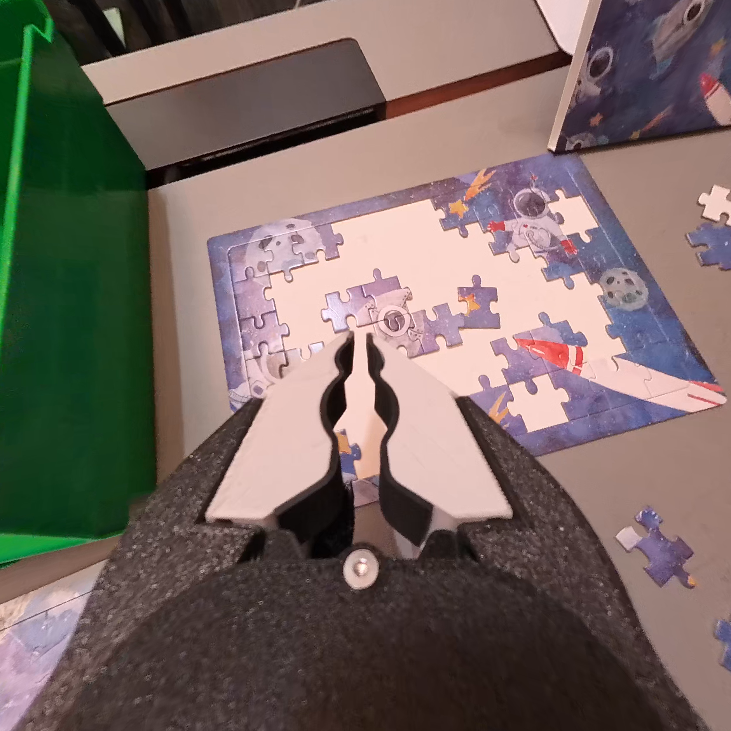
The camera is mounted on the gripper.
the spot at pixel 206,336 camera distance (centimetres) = 22.2
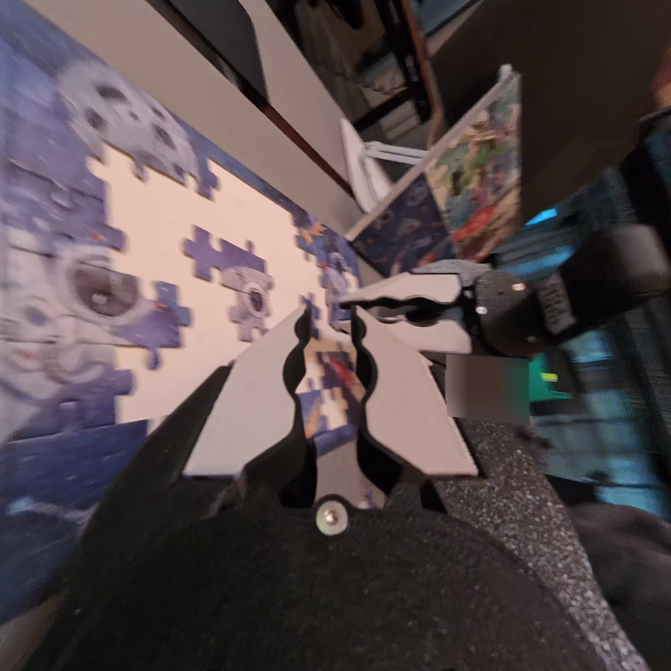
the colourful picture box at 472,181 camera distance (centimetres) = 35.2
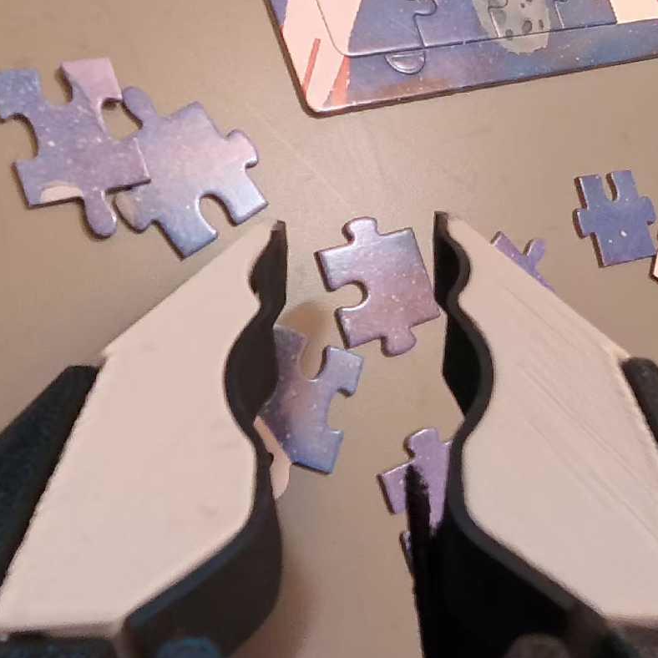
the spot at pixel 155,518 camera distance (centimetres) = 7.5
